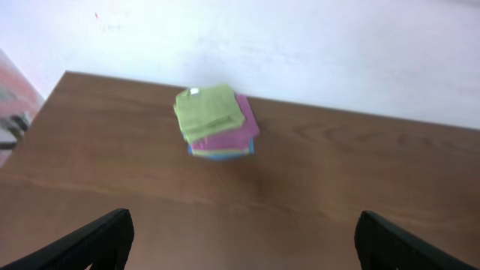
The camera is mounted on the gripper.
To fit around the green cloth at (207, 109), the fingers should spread 5.6 inches.
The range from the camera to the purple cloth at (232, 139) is 23.1 inches.
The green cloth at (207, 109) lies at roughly 22.5 inches from the camera.
